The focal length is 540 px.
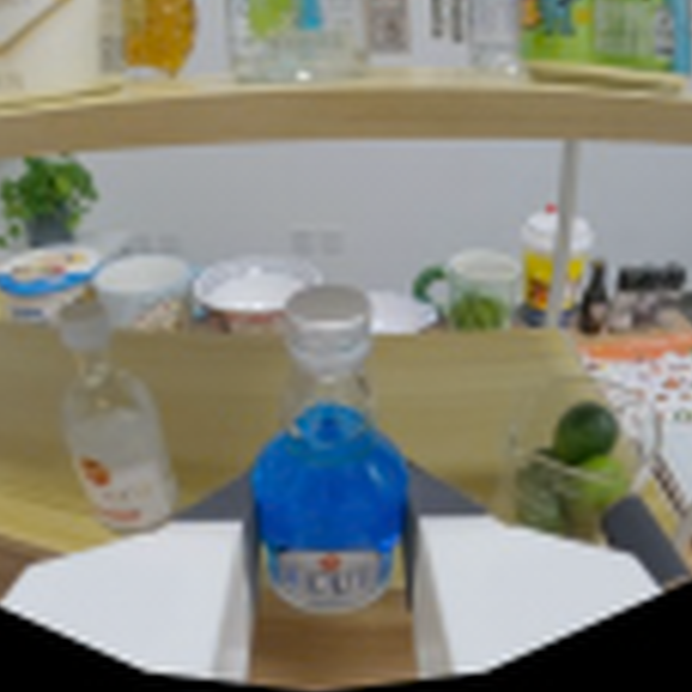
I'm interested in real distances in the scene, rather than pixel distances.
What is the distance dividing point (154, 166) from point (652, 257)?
2.208 meters

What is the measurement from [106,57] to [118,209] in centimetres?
210.5

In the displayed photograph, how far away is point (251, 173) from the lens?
1.920m

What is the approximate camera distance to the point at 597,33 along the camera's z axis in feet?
0.342

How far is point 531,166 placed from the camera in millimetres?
1905

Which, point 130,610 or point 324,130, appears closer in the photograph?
point 130,610

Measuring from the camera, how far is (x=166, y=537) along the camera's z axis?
0.097 m

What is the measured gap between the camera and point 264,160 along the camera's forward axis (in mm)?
1897

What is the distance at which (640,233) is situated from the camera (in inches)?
81.41

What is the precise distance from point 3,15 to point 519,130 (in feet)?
0.455

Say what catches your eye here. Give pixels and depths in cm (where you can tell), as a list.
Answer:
- small clear bottle [112, 434]
- blue bottle [330, 512]: 10.8 cm
- plant [45, 197]: 122.4 cm

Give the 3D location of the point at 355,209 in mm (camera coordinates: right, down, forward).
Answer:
(38, -522, 2000)

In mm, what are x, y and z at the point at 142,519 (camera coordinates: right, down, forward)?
(-79, 74, 197)

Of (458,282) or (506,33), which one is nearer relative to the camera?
(506,33)

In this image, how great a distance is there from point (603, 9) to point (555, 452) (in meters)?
0.159

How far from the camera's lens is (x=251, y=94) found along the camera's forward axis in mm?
97

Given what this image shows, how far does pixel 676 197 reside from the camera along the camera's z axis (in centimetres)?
197.9

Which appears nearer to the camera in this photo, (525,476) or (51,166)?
(525,476)
